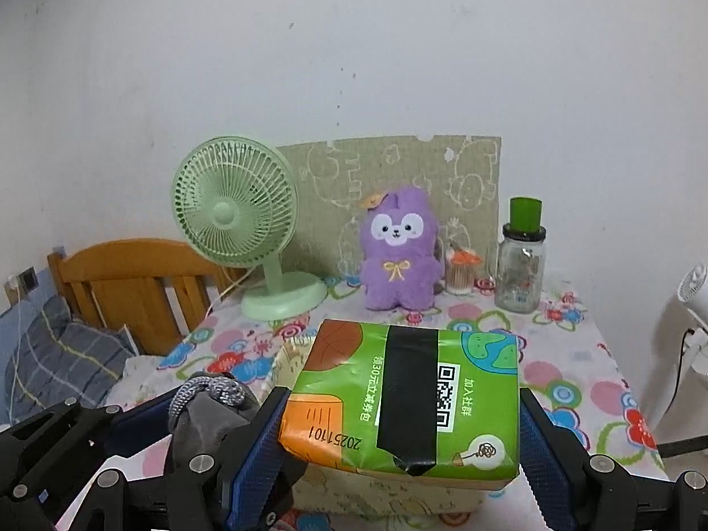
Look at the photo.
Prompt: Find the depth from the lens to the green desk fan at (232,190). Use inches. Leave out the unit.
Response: 17.5

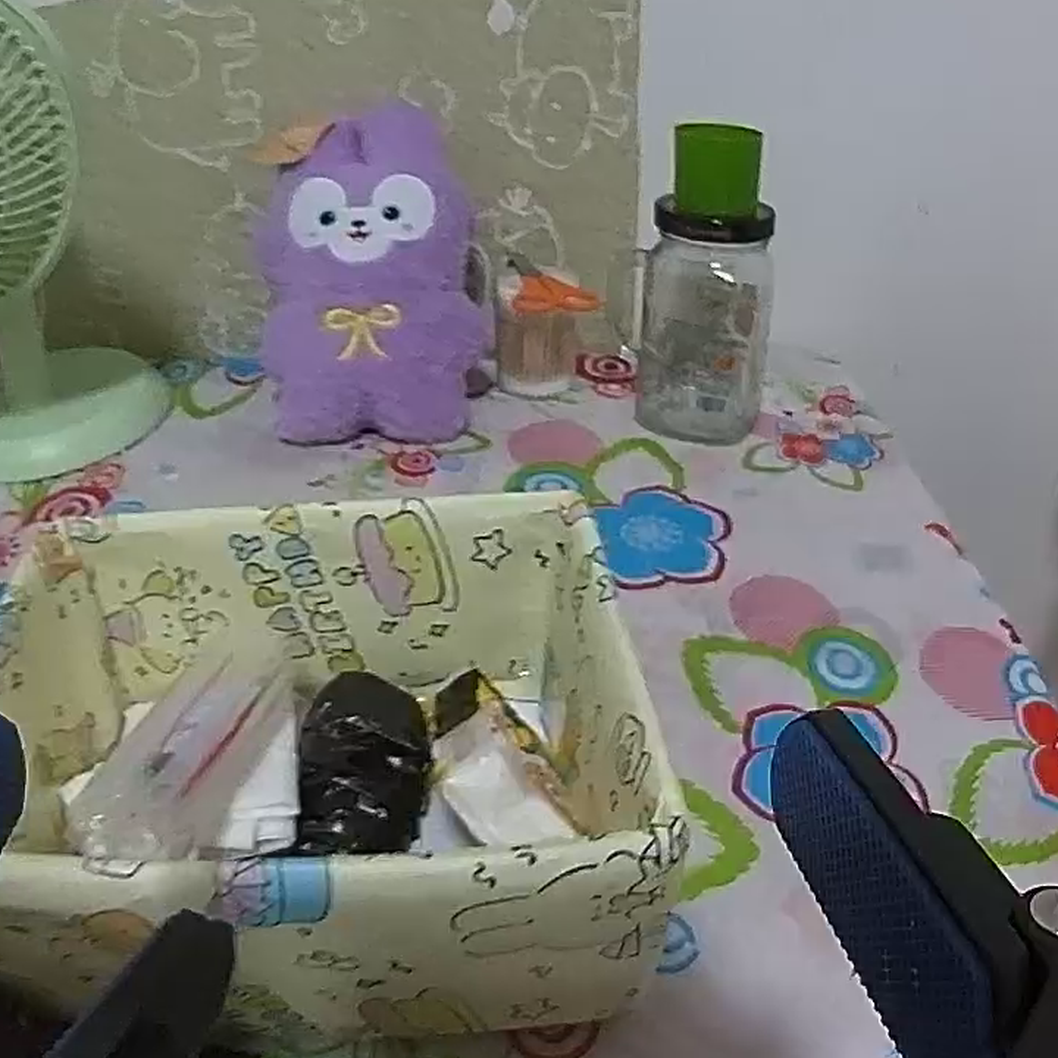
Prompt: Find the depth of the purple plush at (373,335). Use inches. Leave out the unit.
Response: 21.0

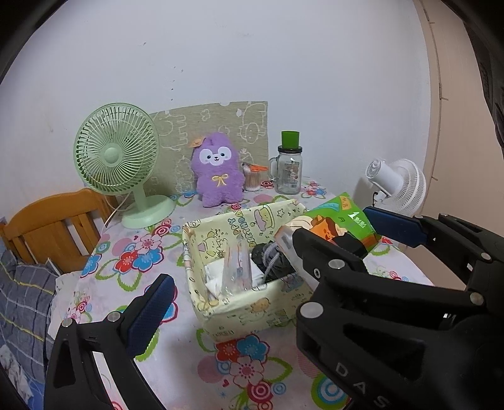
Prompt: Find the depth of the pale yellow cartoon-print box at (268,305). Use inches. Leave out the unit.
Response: 7.3

